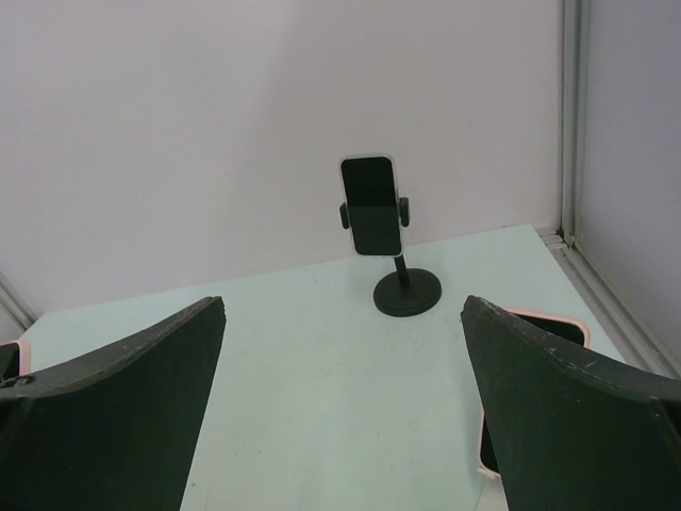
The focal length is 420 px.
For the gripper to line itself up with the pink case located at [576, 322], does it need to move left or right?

right

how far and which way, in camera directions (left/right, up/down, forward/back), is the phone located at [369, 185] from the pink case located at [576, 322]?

5.7 inches to the left, then 5.7 inches up, then 8.9 inches forward

